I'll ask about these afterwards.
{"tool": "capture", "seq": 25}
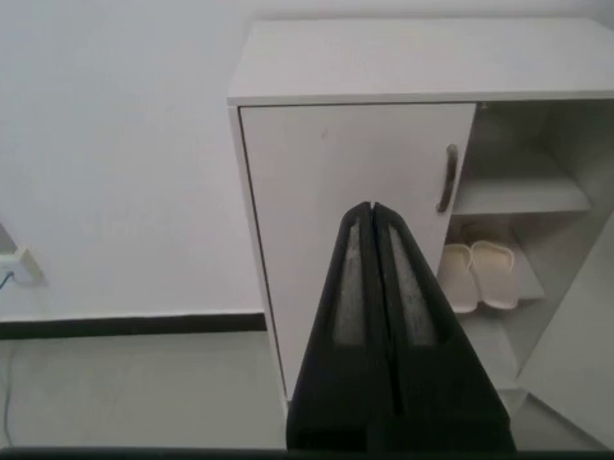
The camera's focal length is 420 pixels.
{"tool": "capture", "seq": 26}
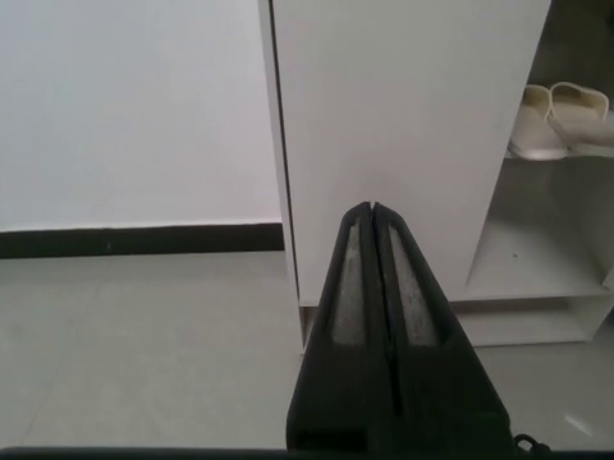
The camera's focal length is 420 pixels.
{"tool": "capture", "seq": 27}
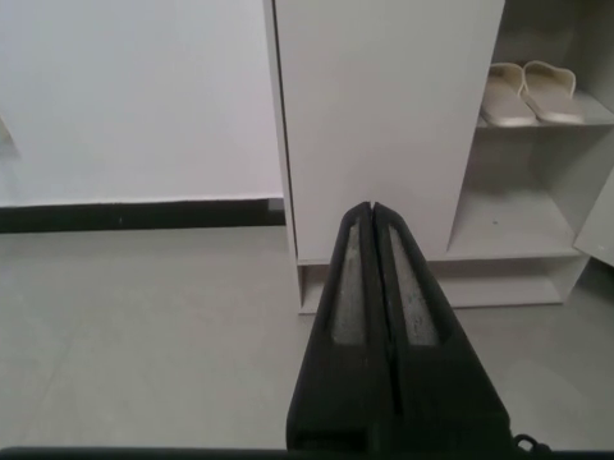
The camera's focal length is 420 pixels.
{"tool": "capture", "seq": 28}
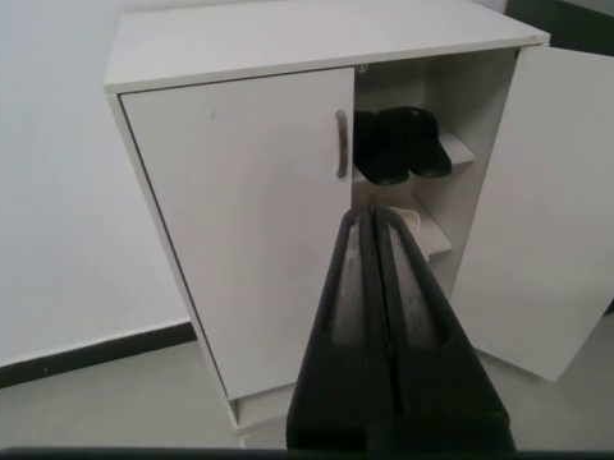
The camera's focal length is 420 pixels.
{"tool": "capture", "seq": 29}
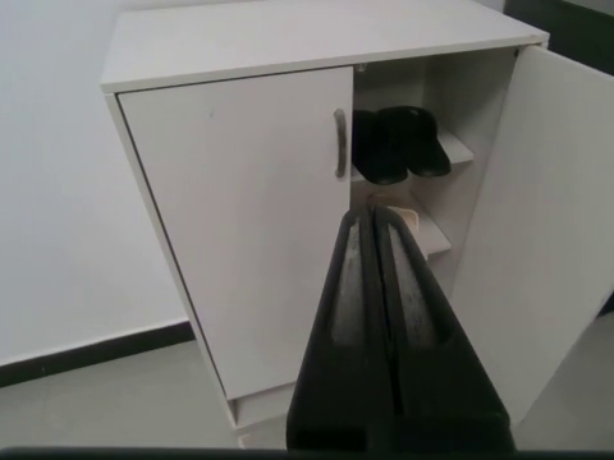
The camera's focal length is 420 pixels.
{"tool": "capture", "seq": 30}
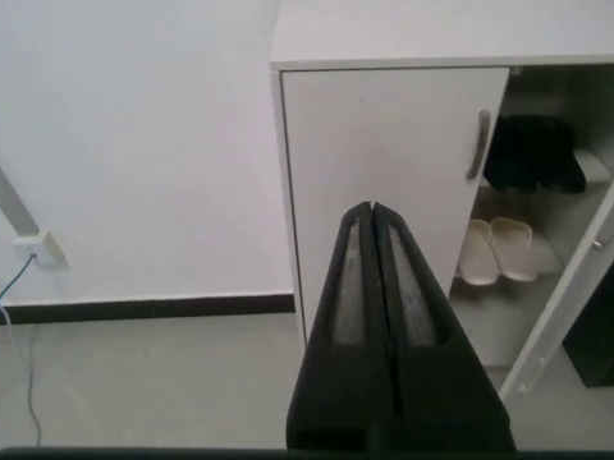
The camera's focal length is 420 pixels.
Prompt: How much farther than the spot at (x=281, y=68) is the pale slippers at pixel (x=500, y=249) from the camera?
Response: 31.3 centimeters

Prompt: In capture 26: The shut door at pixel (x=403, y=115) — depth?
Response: 35.8 centimeters

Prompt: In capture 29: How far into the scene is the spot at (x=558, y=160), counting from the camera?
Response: 44.0 centimeters

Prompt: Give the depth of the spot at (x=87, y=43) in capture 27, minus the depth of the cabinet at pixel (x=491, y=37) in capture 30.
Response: 24.0 centimeters

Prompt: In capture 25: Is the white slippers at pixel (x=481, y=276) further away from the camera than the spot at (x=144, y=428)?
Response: no

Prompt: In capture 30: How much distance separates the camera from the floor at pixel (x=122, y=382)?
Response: 88.1 centimeters

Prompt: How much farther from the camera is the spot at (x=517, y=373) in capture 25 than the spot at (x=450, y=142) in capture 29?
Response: 11.7 centimeters

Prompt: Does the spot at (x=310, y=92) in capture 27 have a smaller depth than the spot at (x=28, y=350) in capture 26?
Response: yes

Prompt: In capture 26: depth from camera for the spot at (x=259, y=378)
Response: 60.0 centimeters

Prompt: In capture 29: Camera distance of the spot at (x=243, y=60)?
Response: 36.6 centimeters

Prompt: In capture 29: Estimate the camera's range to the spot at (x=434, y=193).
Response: 73.1 centimeters

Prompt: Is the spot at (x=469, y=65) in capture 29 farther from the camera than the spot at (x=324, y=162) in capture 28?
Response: yes

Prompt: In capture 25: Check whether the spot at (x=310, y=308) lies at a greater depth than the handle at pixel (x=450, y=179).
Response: yes

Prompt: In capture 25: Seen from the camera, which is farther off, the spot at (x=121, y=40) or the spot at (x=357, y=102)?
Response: the spot at (x=121, y=40)

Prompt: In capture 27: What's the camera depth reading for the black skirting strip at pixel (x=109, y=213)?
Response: 82.2 centimeters

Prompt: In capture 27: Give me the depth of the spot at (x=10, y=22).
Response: 61.6 centimeters

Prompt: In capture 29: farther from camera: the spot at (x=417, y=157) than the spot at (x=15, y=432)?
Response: no

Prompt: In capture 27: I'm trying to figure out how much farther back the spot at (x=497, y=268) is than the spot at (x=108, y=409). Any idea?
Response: 11.8 centimeters

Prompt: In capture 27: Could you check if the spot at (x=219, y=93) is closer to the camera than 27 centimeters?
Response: no

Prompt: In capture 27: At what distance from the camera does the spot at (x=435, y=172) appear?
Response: 49.1 centimeters

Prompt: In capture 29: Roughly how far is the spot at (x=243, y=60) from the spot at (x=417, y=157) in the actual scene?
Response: 28.8 centimeters

